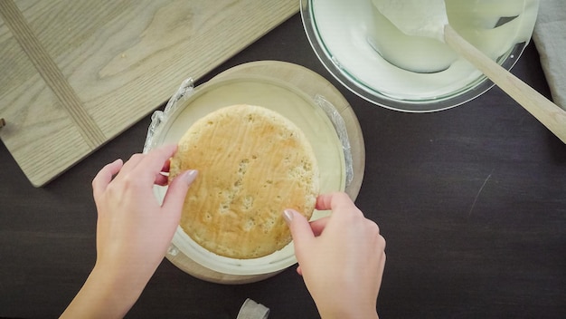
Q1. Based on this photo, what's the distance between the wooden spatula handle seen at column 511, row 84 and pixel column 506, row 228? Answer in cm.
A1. Around 33.2 cm.

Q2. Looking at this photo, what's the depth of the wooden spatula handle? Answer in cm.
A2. Around 71.2 cm.

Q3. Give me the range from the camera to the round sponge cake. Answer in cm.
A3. Around 83.5 cm.

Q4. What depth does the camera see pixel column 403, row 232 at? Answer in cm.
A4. Around 97.8 cm.

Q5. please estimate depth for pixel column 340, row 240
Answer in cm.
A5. Around 76.0 cm.

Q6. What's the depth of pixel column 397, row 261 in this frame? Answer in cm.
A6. Around 98.1 cm.

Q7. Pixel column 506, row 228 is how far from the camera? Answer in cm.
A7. Around 97.7 cm.

